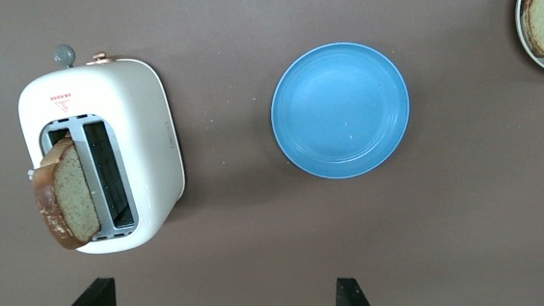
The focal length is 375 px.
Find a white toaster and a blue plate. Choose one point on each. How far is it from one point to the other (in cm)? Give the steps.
White toaster: at (146, 121), depth ≈ 45.2 cm
Blue plate: at (340, 110), depth ≈ 55.2 cm
Gap in the image plane ≈ 25.8 cm
Depth gap = 55.2 − 45.2 = 10.0 cm
Distance = √(gap in the image plane² + depth gap²) = √(25.8² + 10.0²) = 27.7 cm
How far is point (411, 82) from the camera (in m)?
0.546
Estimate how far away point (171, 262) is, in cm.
63.4
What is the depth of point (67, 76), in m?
0.402
